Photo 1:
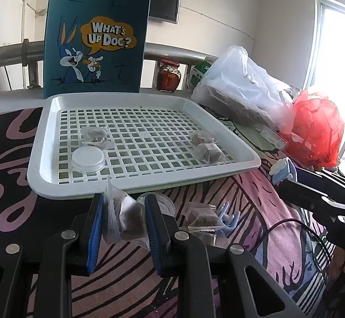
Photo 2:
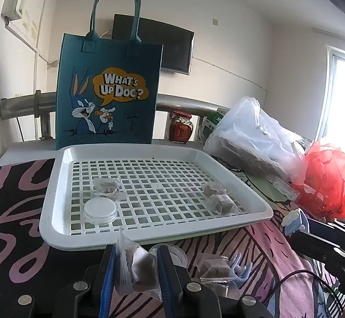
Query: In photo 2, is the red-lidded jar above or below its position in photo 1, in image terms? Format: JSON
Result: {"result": "below"}
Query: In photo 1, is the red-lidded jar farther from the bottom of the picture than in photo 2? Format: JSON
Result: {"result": "yes"}
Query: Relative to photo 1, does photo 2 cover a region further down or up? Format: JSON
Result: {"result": "up"}
